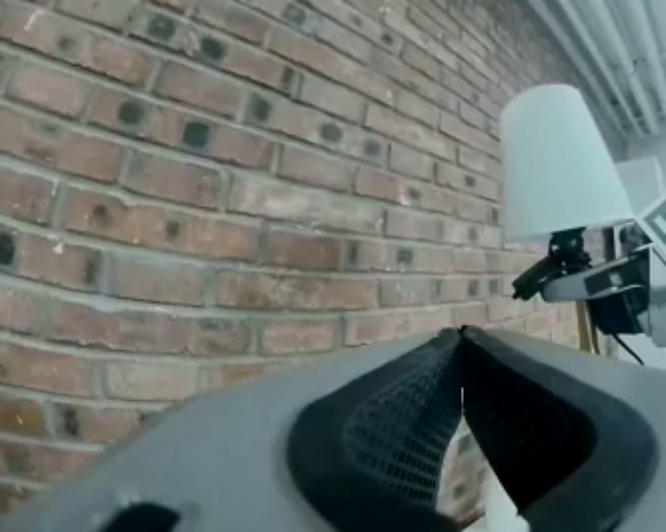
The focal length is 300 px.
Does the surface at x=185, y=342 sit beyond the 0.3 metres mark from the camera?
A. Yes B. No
A

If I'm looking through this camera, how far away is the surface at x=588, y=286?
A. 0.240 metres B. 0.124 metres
A

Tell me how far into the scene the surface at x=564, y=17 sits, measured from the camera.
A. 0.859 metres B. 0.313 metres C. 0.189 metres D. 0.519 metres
A

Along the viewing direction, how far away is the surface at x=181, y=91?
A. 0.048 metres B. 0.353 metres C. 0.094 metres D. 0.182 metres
B

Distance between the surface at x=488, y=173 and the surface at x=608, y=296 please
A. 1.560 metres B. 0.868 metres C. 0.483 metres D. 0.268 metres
C

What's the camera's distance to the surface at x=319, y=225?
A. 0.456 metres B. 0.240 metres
A

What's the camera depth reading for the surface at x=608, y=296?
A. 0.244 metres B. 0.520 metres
A

